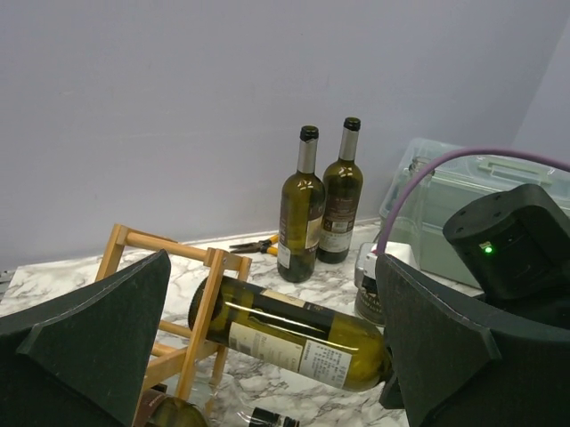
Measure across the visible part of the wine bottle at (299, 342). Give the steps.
Actual size ~ 6.9 cm
Opposite edges: (291, 370), (312, 305)
Size in the image = sqrt((312 - 291)**2 + (370 - 305)**2) = 68 px
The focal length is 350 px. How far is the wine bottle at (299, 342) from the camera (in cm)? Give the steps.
Depth = focal length * actual size / size in the image = 350 * 6.9 / 68 = 35.5 cm
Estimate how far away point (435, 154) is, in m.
0.704
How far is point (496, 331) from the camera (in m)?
0.068
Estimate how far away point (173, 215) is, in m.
0.715
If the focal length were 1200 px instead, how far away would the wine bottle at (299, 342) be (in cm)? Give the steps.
Depth = focal length * actual size / size in the image = 1200 * 6.9 / 68 = 121.8 cm
